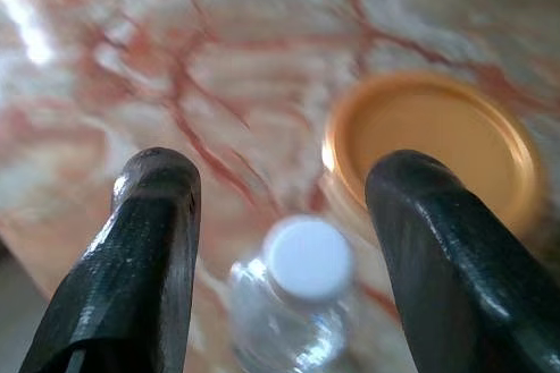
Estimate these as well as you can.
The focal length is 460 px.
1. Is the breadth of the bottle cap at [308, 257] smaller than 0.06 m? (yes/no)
Yes.
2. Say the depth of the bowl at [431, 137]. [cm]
28.3 cm.
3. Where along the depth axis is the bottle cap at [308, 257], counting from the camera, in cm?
13.8 cm.
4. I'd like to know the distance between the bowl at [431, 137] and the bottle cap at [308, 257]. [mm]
177 mm.
